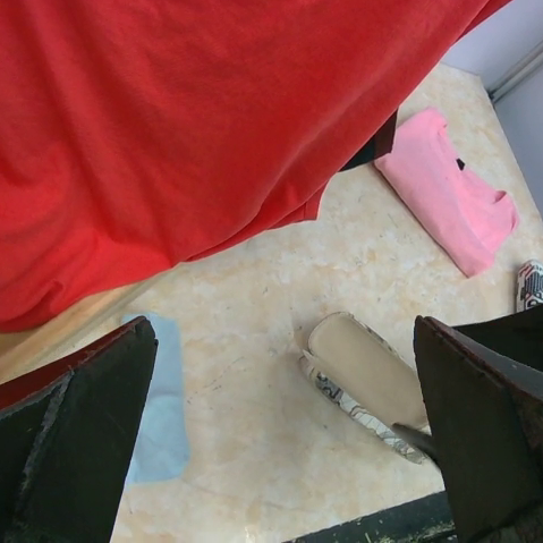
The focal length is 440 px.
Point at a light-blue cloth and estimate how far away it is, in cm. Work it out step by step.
Pixel: (161, 452)
Opposite edges: (156, 480), (172, 321)
Size in the image = sqrt((172 - 156)^2 + (480 - 321)^2) = 160 px
Actual size: about 13.2 cm
Distance = focal length * actual size / size in the image = 440 * 13.2 / 160 = 36.3 cm
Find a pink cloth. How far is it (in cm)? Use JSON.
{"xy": [466, 214], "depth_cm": 65.1}
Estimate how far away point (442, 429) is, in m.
0.12
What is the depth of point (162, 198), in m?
0.32
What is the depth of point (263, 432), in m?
0.41
